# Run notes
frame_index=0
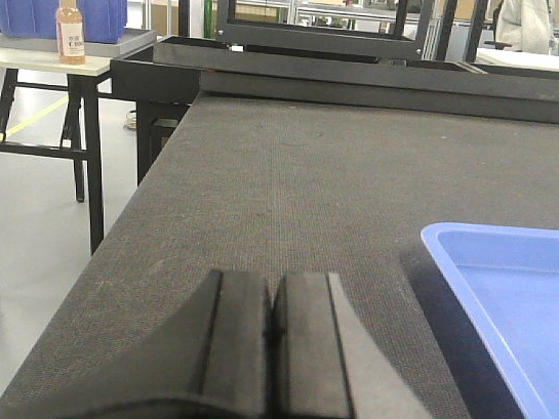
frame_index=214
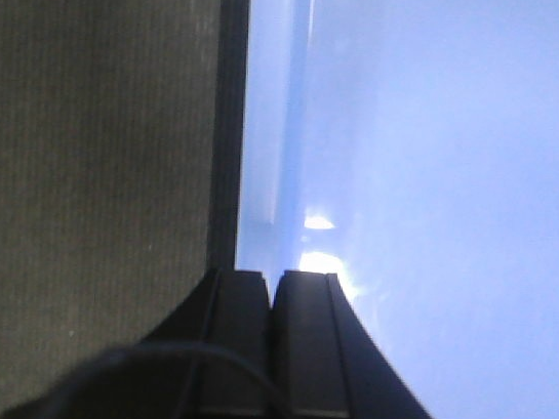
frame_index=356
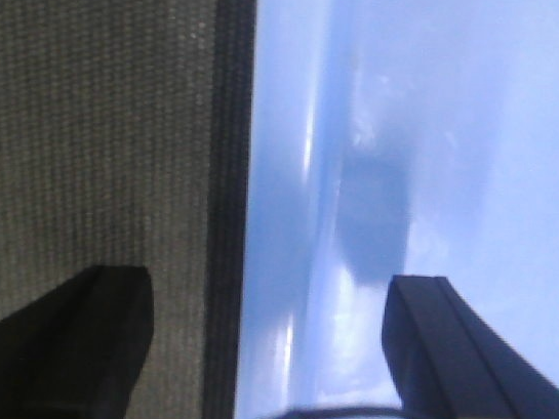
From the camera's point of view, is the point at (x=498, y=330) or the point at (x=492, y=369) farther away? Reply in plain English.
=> The point at (x=498, y=330).
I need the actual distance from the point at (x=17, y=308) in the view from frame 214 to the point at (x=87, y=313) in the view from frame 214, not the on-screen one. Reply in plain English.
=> It comes to 2.6cm.
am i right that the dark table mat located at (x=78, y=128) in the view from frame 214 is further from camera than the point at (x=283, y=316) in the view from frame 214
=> Yes
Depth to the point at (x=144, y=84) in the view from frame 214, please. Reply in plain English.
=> Looks like 19.2cm.
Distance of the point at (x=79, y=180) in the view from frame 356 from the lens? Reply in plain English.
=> It's 13.4cm away.
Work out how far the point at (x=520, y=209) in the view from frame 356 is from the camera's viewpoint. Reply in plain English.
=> The camera is 14.0cm from the point at (x=520, y=209) in the view from frame 356.
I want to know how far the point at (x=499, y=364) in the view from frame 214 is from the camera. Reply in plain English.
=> Looks like 21.0cm.
